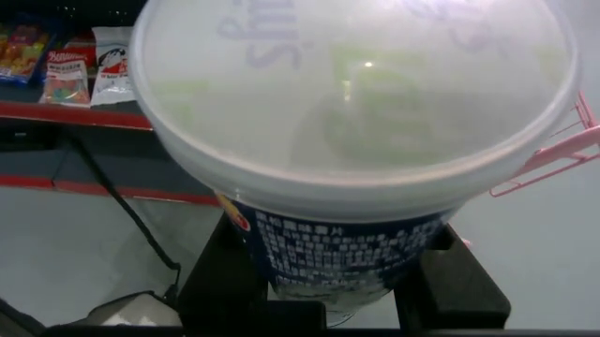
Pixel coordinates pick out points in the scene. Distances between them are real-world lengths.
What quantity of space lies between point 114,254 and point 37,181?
15.68 inches

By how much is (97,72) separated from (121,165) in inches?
17.47

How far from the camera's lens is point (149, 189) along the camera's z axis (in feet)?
3.664

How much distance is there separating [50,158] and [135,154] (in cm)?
31.3

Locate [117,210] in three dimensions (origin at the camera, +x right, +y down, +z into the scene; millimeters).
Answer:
(-681, 158, 1170)

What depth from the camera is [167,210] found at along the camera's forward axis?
3.854 feet

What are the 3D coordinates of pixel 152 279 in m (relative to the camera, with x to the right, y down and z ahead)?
(-0.506, 0.389, 1.078)

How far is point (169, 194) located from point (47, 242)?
47.9 centimetres

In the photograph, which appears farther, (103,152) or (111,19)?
(103,152)

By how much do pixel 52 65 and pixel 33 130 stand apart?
53.0 centimetres

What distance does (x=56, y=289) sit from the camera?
41.78 inches

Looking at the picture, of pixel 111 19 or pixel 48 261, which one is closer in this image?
pixel 111 19

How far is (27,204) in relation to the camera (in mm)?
1174

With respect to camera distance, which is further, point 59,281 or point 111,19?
point 59,281

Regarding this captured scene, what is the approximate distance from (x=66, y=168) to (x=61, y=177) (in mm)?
38

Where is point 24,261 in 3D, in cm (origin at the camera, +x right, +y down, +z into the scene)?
(-96.5, 33.1, 109.5)

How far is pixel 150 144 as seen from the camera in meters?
1.182

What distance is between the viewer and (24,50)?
82.8 cm

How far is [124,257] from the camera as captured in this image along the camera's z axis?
1104mm

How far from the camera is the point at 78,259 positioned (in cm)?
110.0

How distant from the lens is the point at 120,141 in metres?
1.191
